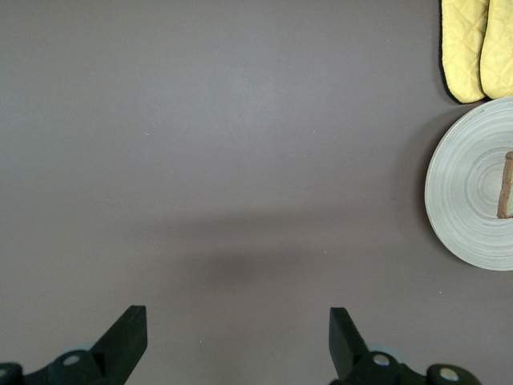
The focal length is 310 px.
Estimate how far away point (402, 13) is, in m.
0.506
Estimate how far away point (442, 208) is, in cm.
53.6
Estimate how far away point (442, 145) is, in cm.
51.8
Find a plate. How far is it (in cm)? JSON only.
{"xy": [463, 180], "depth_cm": 53.5}
